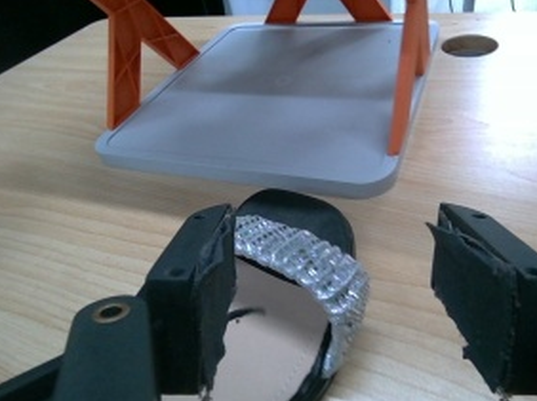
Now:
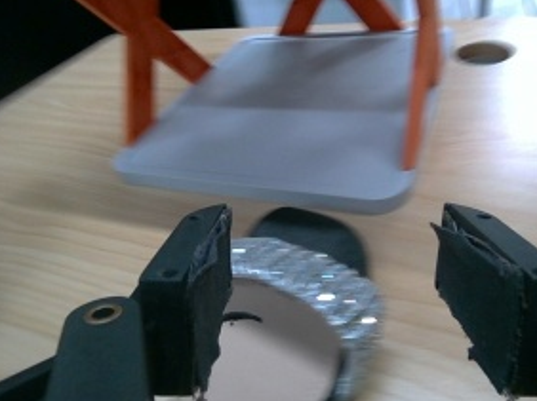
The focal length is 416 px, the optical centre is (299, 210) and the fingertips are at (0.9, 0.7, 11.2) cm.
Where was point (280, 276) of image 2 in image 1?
[265, 251]
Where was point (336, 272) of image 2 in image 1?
[319, 248]
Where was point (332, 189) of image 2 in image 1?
[317, 172]
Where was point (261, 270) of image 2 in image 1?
[247, 246]
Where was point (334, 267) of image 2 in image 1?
[317, 243]
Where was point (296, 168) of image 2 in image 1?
[281, 151]
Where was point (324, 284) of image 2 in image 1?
[309, 259]
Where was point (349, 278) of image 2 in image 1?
[332, 254]
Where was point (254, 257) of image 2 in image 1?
[240, 234]
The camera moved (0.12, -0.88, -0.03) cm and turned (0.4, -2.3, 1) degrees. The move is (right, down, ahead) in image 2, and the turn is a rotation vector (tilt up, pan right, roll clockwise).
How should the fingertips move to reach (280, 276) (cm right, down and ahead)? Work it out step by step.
In image 1: (265, 251)
Lens distortion: small
Without the rotation = (265, 251) rotated by (-0.4, 2.3, -1) degrees = (282, 254)
Disparity in y = 254 - 276 = -22 px
Pixels from centre = 254 - 210 = 44 px
Depth = (focal length * move down - pixels from centre * move ahead) / disparity = (416 * (-0.88) - 44 * (-0.03)) / (-22) = (-366.08 - (-1.32)) / (-22) = -364.76 / (-22) = 16.6 cm
Right of the camera = (x - centre x) * depth / focal length = (280 - 299) * 16.6 / 416 = -0.8 cm
Down from the camera = (y - centre y) * depth / focal length = (276 - 210) * 16.6 / 416 = 2.6 cm
Offset = (right, down, depth) - fingertips = (-0.8, 2.6, 16.6) - (0.9, 0.7, 11.2) = (-1.7, 1.9, 5.4) cm
Between the fingers? no
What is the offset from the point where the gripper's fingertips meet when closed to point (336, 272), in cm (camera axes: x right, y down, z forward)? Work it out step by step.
In image 1: (319, 248)
Lens distortion: small
Without the rotation = (319, 248) rotated by (-0.4, 2.3, -1) degrees = (336, 251)
Disparity in y = 251 - 272 = -21 px
Pixels from centre = 251 - 210 = 41 px
Depth = (focal length * move down - pixels from centre * move ahead) / disparity = (416 * (-0.88) - 41 * (-0.03)) / (-21) = (-366.08 - (-1.23)) / (-21) = -364.85 / (-21) = 17.4 cm
Right of the camera = (x - centre x) * depth / focal length = (336 - 299) * 17.4 / 416 = 1.5 cm
Down from the camera = (y - centre y) * depth / focal length = (272 - 210) * 17.4 / 416 = 2.6 cm
Offset = (right, down, depth) - fingertips = (1.5, 2.6, 17.4) - (0.9, 0.7, 11.2) = (0.6, 1.9, 6.2) cm
Between the fingers? no
